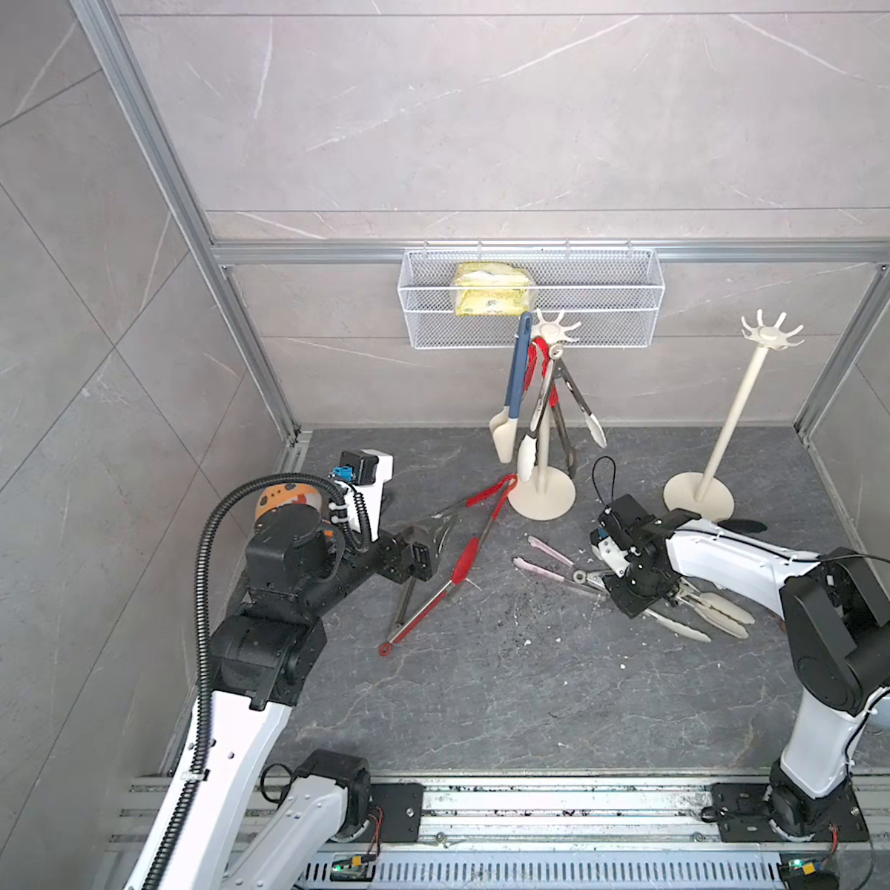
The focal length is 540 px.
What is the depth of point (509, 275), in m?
0.882
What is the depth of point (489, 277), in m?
0.883
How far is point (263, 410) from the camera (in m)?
1.195
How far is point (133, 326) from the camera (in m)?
0.777
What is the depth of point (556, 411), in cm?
87.4
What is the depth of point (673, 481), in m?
1.132
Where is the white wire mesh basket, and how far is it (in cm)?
(478, 297), 87.5 cm
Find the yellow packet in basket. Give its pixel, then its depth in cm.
(483, 288), 88.8 cm
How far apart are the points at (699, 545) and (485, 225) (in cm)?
63.5
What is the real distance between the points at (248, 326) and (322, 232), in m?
0.259
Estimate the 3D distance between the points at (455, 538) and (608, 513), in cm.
37.1
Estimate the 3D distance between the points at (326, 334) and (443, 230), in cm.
33.2
